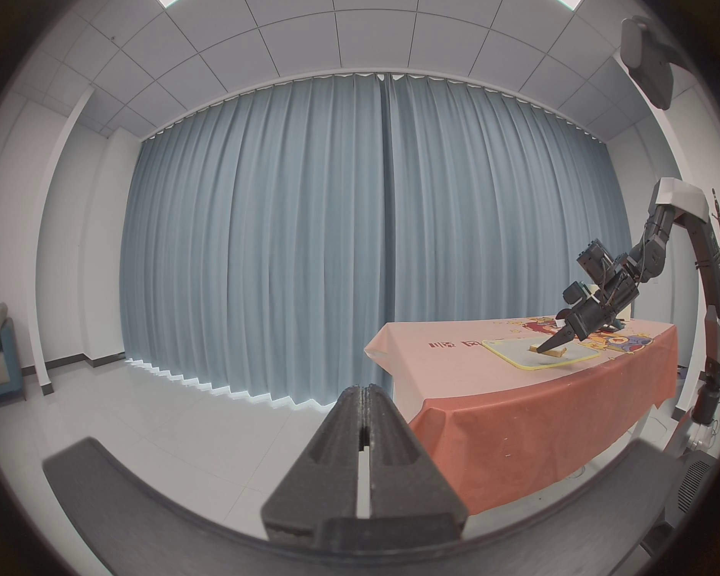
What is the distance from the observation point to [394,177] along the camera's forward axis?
1257 millimetres

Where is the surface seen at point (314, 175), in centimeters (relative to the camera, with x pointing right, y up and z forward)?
(-32.8, 81.1, 131.3)

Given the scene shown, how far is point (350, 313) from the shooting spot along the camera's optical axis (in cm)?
128.4

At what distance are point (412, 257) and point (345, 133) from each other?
1088mm

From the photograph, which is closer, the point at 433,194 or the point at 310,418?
the point at 310,418

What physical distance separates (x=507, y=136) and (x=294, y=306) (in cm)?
229.6

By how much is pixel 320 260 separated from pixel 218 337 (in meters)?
1.034

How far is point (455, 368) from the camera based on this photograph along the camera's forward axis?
33.5 cm

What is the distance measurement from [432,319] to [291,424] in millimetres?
1168

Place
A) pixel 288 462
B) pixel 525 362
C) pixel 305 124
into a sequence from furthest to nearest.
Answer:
pixel 305 124 → pixel 288 462 → pixel 525 362

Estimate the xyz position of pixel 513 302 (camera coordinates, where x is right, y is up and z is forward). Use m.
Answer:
(1.153, -0.113, 1.286)

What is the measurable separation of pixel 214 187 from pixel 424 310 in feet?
6.329

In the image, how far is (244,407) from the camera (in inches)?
47.76

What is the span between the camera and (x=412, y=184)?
4.237ft

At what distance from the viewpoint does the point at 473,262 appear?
1290mm

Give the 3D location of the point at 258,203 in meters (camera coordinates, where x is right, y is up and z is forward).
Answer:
(-0.758, 0.637, 1.334)

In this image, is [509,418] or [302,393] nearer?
[509,418]

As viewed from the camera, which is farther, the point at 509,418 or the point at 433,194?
the point at 433,194

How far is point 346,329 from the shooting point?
1306 mm

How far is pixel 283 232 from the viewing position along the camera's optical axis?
4.430 feet

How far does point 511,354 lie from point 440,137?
1.640m

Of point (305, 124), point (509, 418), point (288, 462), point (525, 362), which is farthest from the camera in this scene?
point (305, 124)

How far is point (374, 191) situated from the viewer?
1.281 metres
